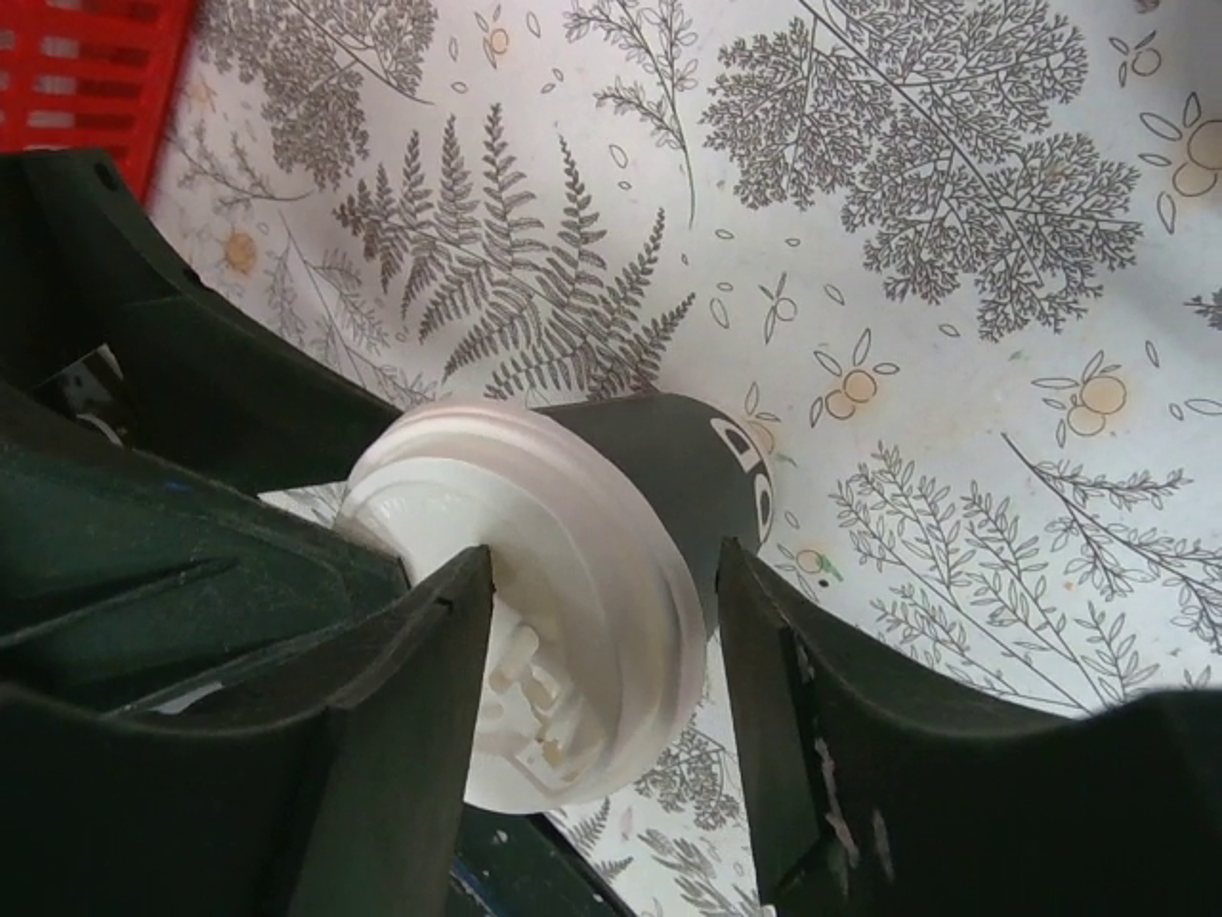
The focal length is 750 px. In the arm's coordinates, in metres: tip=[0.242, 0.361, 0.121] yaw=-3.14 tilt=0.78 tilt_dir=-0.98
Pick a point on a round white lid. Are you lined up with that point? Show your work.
Round white lid: at (596, 640)
Spot straight below the gripper: (604, 563)
Error right in the picture ~ 0.005 m
Error up in the picture ~ -0.010 m
Picture right, in the arm's axes = (cos(yaw), sin(yaw)) = (cos(-3.14), sin(-3.14)) = (-1.000, -0.002)
Picture up, in the arm's axes = (-sin(yaw), cos(yaw)) = (0.002, -1.000)
Move = error right * picture right + error up * picture up = 0.005 * (-1.000, -0.002) + (-0.010) * (0.002, -1.000) = (-0.005, 0.010) m
Goal = tip + move = (0.242, 0.361) + (-0.005, 0.010) = (0.237, 0.371) m
Length of the move = sqrt((-0.005)**2 + 0.010**2) = 0.011 m
Lined up (within 0.02 m)? 0.011 < 0.02, so yes
